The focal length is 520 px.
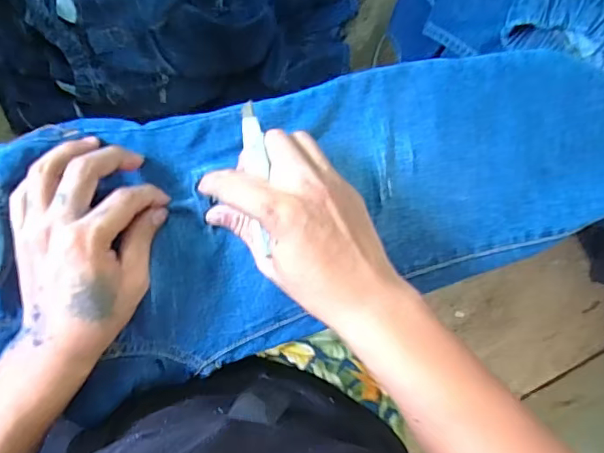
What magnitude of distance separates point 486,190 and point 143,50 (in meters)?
0.803

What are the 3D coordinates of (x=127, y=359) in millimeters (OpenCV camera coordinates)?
(-139, 106, 389)

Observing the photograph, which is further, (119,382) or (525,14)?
(525,14)

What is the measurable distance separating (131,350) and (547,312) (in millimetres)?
1374

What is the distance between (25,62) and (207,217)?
0.877 meters

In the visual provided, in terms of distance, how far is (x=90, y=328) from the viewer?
0.323m

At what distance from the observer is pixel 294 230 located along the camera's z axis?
33.5 cm

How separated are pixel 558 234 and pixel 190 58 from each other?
85.5cm

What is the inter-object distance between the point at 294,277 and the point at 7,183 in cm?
21.1

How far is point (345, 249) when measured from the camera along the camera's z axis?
34.6cm

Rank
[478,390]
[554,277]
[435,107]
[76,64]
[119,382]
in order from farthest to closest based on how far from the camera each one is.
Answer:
[554,277] → [76,64] → [435,107] → [119,382] → [478,390]

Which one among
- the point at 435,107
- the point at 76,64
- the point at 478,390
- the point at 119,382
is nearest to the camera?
the point at 478,390

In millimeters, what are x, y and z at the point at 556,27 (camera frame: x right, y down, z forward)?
(279, -219, 660)

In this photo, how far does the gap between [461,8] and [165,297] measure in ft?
2.027

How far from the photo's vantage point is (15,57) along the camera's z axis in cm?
103.4

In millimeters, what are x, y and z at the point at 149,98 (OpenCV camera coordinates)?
(-320, -262, 1073)

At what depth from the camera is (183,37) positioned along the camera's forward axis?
107.0cm

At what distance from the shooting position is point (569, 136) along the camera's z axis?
45.8 centimetres

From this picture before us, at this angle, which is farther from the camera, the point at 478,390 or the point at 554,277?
the point at 554,277

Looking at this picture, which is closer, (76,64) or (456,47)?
(456,47)

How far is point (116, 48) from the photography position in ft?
3.295

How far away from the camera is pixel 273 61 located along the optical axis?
125.2cm

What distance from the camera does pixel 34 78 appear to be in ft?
3.416
